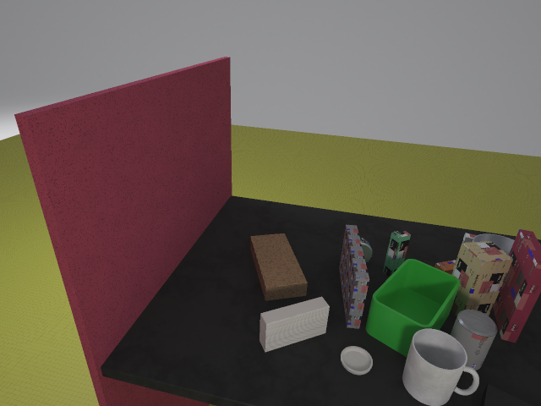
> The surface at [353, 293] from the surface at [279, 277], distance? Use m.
0.211
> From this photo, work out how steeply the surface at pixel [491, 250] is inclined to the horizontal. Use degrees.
0
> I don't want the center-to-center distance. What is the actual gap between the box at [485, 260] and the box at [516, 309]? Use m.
0.018
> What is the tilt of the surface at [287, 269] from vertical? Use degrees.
90
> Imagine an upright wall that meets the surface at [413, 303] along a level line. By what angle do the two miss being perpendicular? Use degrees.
0
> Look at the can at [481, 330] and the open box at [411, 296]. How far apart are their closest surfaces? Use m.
0.029
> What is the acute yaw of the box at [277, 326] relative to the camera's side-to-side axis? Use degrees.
22
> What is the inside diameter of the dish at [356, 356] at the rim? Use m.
0.060
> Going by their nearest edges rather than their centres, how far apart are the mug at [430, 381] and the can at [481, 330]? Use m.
0.041
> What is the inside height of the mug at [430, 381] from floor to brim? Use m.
0.102
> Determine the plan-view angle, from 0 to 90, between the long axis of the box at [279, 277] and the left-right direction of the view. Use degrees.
78
